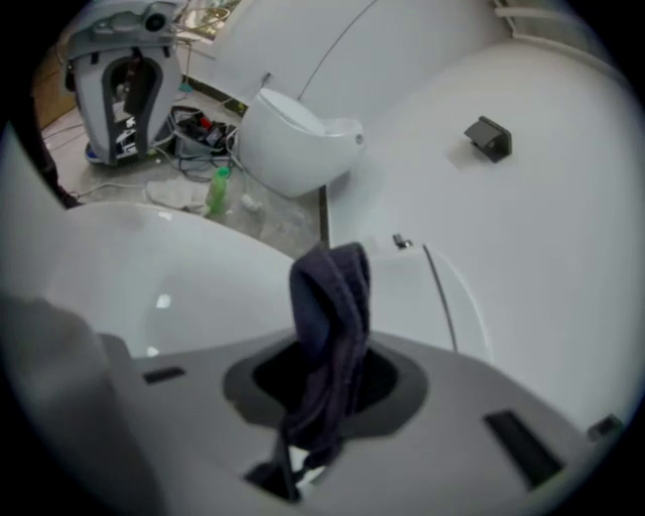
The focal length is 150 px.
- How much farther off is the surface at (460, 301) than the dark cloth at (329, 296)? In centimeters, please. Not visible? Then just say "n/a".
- 10.1 centimeters.
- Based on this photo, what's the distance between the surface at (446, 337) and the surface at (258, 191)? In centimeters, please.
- 96.2 centimeters.
